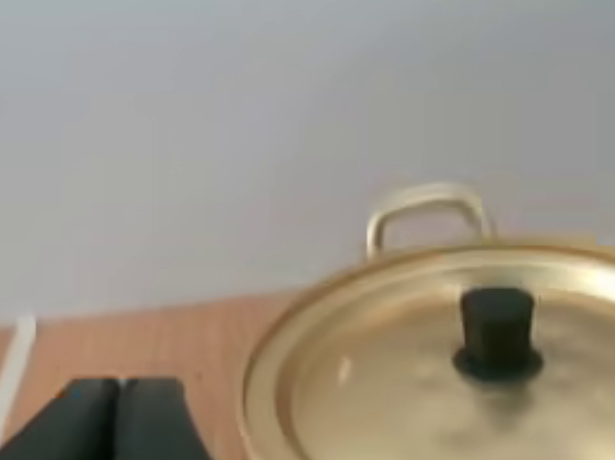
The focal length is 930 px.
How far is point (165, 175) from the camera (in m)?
0.49
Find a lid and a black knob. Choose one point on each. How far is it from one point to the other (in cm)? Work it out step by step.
Lid: at (492, 403), depth ≈ 27.8 cm
Black knob: at (497, 351), depth ≈ 28.7 cm
Difference across the image ≈ 1.5 cm
Depth difference = 28.7 - 27.8 = 0.9 cm
Straight-line distance = sqrt(difference across the image^2 + depth difference^2) = sqrt(1.5^2 + 0.9^2) = 1.7 cm
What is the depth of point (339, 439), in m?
0.28
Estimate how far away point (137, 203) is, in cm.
49.8
